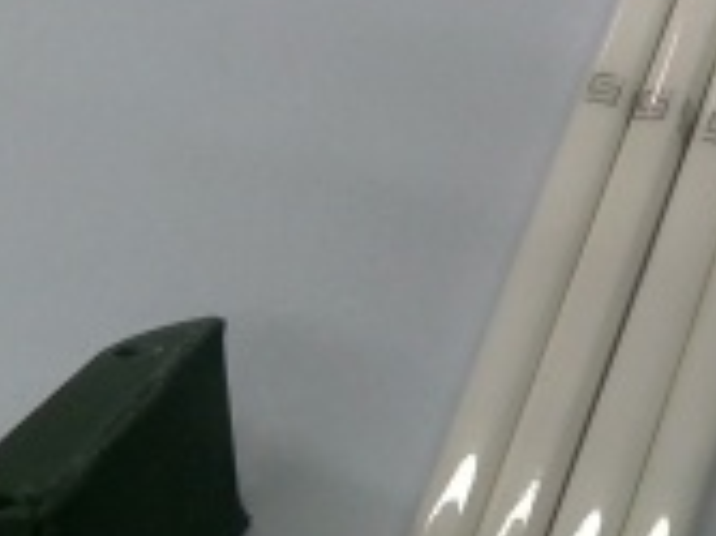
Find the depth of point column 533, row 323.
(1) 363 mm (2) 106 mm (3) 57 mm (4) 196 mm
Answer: 2
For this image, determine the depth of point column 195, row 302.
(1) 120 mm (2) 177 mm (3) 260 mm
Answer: 1
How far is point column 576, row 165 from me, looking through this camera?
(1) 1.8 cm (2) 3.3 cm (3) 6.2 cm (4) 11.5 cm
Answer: 4
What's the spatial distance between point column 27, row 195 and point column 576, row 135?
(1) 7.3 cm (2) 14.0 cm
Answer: 1
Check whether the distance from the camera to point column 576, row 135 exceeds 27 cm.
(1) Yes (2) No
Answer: 2
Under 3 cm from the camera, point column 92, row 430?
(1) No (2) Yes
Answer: 1
